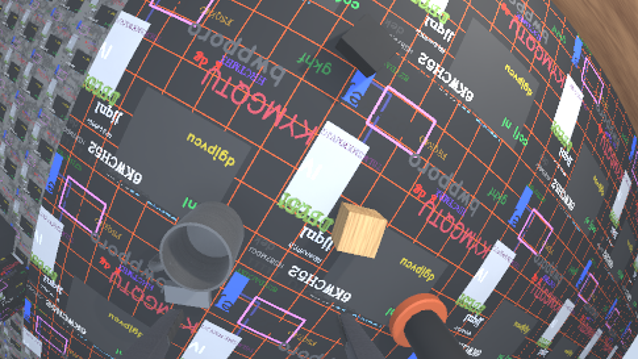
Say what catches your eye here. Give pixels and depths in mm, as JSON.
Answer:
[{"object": "block", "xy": [358, 230], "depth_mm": 327}, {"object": "mug", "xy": [200, 247], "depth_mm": 353}]

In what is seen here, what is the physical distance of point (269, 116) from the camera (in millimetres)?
342

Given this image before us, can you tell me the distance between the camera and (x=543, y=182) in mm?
405

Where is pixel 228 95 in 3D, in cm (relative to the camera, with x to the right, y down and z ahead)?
(-10.5, -10.0, 33.2)

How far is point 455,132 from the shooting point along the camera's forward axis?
372 millimetres

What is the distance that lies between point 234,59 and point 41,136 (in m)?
1.26

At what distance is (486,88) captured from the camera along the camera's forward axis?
0.37 metres

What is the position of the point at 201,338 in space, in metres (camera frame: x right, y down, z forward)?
(-0.167, 0.240, 0.380)

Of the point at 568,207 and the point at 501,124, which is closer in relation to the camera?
the point at 501,124

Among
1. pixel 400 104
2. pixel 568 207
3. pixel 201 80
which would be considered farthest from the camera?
pixel 568 207

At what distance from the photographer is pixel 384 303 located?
40.0 centimetres

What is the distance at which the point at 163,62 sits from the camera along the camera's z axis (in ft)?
1.03

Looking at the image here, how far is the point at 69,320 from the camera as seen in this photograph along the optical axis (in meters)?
0.35

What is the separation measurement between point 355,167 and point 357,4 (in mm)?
206

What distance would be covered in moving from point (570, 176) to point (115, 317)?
806mm

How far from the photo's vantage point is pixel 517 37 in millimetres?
363

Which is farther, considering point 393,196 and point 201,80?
point 393,196

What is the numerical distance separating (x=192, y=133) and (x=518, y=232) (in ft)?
1.66
